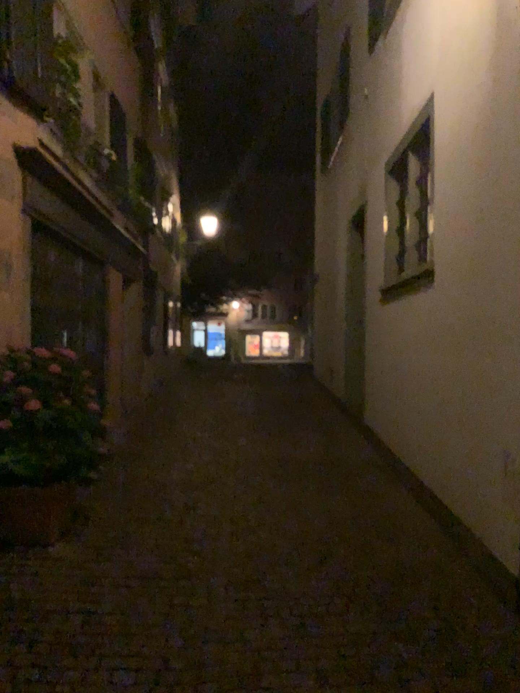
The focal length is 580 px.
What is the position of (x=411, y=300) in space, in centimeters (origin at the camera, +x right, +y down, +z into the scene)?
(130, -33, 498)

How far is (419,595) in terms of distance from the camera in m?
3.09

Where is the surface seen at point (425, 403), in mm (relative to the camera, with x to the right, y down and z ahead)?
(1286, 499, 4520)

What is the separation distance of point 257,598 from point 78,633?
92 centimetres

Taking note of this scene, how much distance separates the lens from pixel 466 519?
11.9 feet

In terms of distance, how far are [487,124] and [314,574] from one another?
276 cm

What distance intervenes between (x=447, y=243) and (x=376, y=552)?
2096 millimetres

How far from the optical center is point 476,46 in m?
3.43

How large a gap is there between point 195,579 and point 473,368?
2.05m

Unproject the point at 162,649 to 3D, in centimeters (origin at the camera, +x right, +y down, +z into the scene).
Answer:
(-44, 143, 269)

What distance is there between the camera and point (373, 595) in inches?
123

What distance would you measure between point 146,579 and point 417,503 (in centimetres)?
217

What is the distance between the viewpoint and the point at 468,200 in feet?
11.9

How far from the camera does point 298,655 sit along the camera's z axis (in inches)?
104

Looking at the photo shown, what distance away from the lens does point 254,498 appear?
4781 millimetres

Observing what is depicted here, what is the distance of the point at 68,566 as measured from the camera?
11.4ft

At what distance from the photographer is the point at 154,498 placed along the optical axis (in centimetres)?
475
